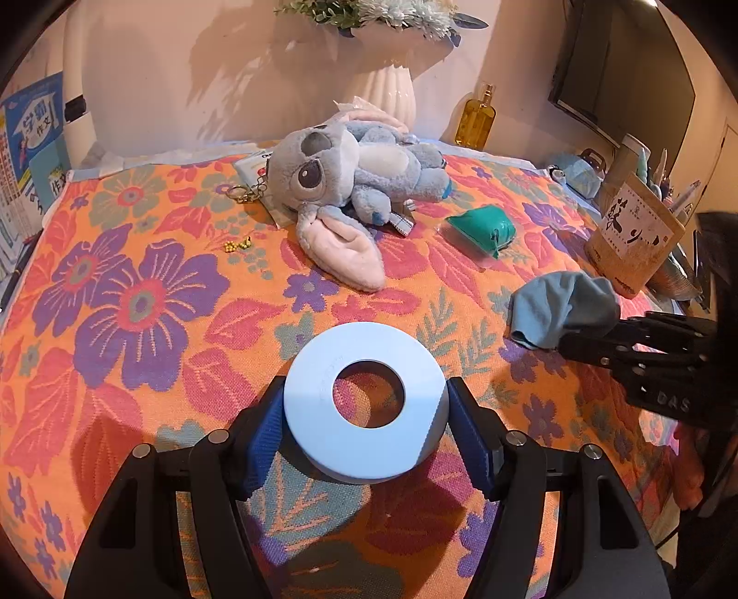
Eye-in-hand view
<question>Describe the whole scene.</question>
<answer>A black gripper holds a light blue ring-shaped object over a table covered with an orange floral cloth. A grey-blue plush toy with big ears lies on the table near a small green packet, with a white vase of flowers and a bottle of yellow liquid behind. On the right, a second gripper is next to a grey-blue cloth item, and a dark screen hangs on the wall.</answer>
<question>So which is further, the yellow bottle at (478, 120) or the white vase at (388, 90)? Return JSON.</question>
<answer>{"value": "yellow bottle"}</answer>
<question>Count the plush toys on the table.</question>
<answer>One.</answer>
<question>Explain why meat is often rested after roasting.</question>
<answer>Resting lets the juices settle so that less liquid runs out when the meat is cut.</answer>
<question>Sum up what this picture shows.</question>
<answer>A gripper holds a round light blue object with a hole in the middle above a table with a colourful floral cloth, a plush toy and other small items.</answer>
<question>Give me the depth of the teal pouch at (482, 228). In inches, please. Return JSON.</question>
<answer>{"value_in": 7.6}</answer>
